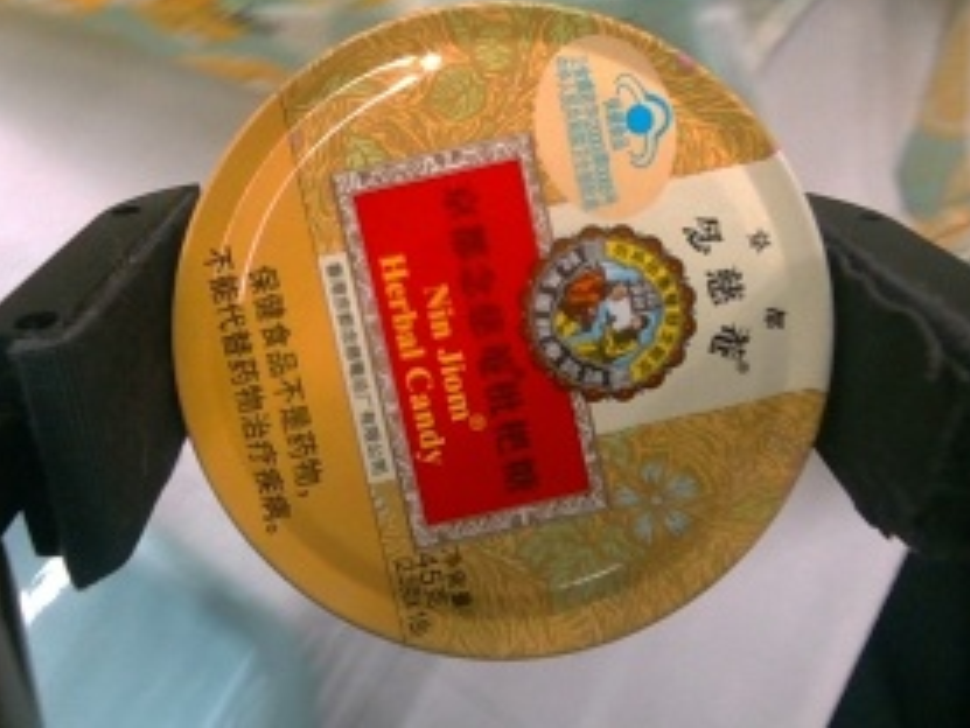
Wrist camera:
Question: Give me the width of the round yellow tin, please.
A. 45 millimeters
B. 68 millimeters
Answer: B

Question: What's the depth to the round yellow tin?
A. 145 millimeters
B. 76 millimeters
Answer: B

